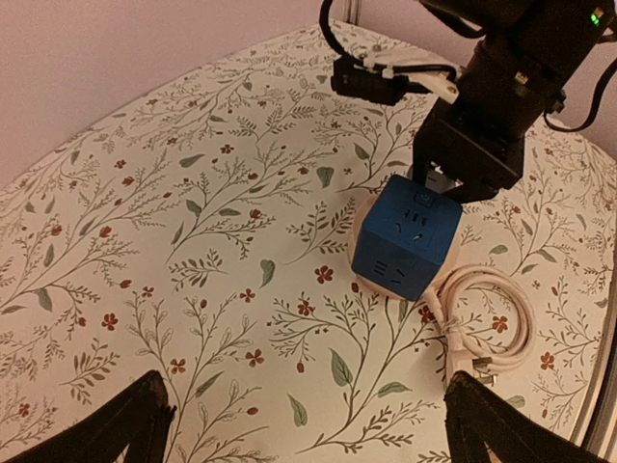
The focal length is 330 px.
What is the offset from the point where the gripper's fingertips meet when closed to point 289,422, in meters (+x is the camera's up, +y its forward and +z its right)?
(-0.089, 0.117, -0.012)

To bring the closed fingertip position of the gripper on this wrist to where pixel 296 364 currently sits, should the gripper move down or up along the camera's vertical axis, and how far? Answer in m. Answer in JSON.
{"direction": "down", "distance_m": 0.052}

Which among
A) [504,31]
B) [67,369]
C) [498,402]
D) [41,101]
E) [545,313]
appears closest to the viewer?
[498,402]

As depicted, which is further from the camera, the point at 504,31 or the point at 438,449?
the point at 438,449

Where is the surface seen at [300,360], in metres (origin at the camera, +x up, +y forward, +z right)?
(-0.103, 0.239, -0.004)

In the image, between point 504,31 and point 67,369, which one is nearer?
point 504,31

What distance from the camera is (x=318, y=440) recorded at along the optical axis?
20.2cm

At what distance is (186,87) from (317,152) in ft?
0.88

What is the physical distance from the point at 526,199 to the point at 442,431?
0.29m

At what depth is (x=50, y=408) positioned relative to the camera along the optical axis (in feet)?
0.64

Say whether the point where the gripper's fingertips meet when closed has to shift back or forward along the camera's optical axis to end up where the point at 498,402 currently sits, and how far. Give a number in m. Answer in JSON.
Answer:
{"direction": "back", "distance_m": 0.023}

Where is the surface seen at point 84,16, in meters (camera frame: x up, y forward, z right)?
(0.290, 0.319, -0.305)

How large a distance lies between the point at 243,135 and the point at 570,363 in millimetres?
446

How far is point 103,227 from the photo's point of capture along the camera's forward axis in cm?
31.1

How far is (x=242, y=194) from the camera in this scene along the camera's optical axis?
34.0cm

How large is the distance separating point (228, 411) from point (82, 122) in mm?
463

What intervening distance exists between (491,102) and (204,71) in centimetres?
49.1

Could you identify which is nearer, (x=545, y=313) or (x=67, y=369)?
(x=67, y=369)

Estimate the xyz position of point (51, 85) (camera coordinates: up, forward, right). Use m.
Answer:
(0.200, 0.340, -0.359)

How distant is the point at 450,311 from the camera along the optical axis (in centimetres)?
25.2

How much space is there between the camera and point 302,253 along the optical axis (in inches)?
11.74

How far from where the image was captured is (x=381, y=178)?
1.168 feet

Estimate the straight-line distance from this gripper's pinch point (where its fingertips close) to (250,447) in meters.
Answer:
0.15

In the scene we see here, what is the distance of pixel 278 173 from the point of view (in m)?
0.36

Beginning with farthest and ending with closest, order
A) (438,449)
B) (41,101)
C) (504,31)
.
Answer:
(41,101)
(438,449)
(504,31)

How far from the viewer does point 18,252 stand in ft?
0.94

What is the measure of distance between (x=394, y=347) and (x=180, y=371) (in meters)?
0.17
